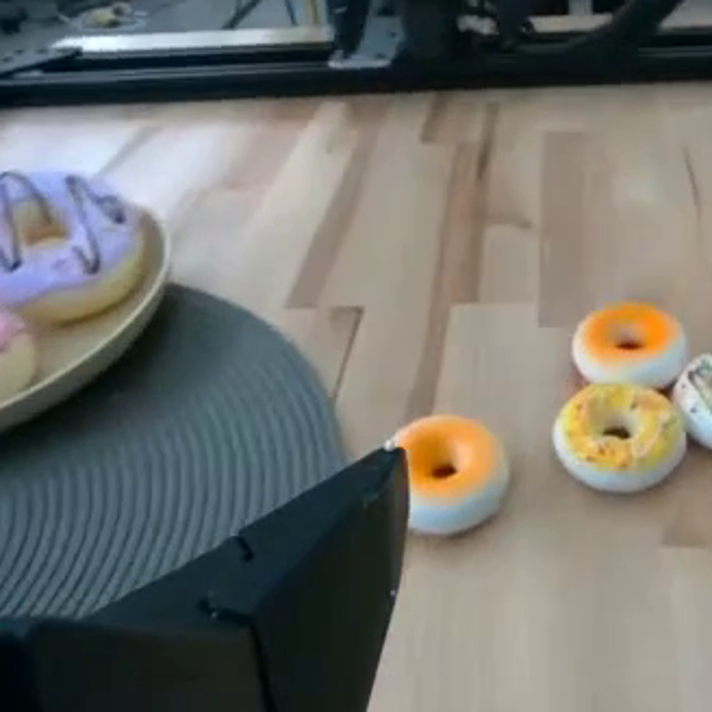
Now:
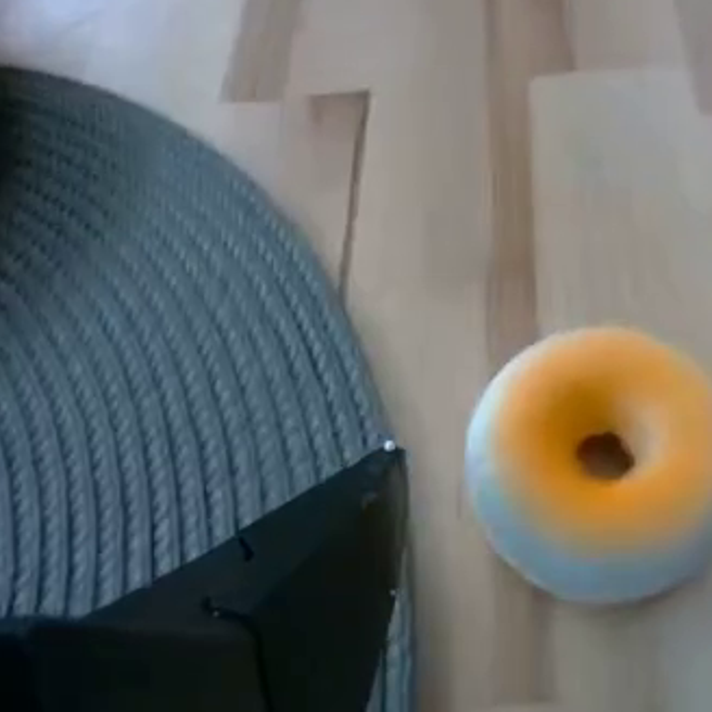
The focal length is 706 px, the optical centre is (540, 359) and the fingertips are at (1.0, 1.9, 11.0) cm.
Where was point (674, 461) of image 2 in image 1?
[469, 469]
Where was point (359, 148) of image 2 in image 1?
[353, 335]
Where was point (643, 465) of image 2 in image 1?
[457, 473]
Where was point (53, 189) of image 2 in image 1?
[188, 347]
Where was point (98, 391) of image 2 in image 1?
[198, 441]
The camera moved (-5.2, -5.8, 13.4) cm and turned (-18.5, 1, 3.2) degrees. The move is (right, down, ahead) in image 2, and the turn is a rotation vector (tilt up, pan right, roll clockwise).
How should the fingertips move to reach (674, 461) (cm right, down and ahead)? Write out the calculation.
In image 1: (469, 469)
Lens distortion: small
Corrected for the turn = (469, 469) rotated by (18.5, -1, -3.2) degrees = (456, 243)
Shift in x = 456 − 674 = -218 px
Pixels from centre = 456 − 540 = -84 px
Depth = (focal length × move right − pixels from centre × move ahead) / shift = (706 × (-5.2) − (-84) × 13.4) / (-218) = (-3671.2 − (-1125.6)) / (-218) = -2545.6 / (-218) = 11.7 cm
Right of the camera = (x − centre x) × depth / focal length = (674 − 540) × 11.7 / 706 = 2.2 cm
Down from the camera = (y − centre y) × depth / focal length = (461 − 359) × 11.7 / 706 = 1.7 cm
From the fingertips = (right, down, depth) − fingertips = (2.2, 1.7, 11.7) − (1.0, 1.9, 11.0) = (1.2, -0.2, 0.7) cm
Would closing now pinch that exact spot? maybe
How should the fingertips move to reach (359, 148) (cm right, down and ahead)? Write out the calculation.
In image 1: (353, 335)
Lens distortion: small
Corrected for the turn = (353, 335) rotated by (18.5, -1, -3.2) degrees = (319, 107)
Shift in y = 107 − 148 = -41 px
Pixels from centre = 107 − 359 = -252 px
Depth = (focal length × move down − pixels from centre × move ahead) / shift = (706 × (-5.8) − (-252) × 13.4) / (-41) = (-4094.8 − (-3376.8)) / (-41) = -718 / (-41) = 17.5 cm
Right of the camera = (x − centre x) × depth / focal length = (359 − 540) × 17.5 / 706 = -4.5 cm
Down from the camera = (y − centre y) × depth / focal length = (148 − 359) × 17.5 / 706 = -5.2 cm
From the fingertips = (right, down, depth) − fingertips = (-4.5, -5.2, 17.5) − (1.0, 1.9, 11.0) = (-5.5, -7.1, 6.5) cm
Would closing now pinch that exact spot? no
